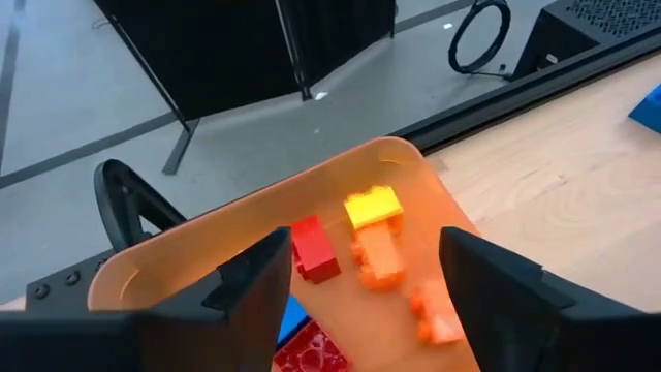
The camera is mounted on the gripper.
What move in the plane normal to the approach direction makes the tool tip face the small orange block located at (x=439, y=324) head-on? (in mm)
43 mm to the right, then 65 mm down.
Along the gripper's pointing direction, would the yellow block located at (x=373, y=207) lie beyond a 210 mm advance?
No.
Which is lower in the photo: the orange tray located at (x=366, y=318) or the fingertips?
The orange tray located at (x=366, y=318).
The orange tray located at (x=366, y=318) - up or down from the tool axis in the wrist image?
Down.
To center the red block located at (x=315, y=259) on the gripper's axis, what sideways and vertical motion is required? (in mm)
21 mm to the left, then 50 mm down.
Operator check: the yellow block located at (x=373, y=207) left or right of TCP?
Right.
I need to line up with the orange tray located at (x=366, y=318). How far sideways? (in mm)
10 mm to the right.
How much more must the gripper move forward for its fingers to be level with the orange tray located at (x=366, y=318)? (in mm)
67 mm.
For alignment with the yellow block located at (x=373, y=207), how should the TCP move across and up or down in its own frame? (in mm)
14 mm to the right, then 24 mm down.
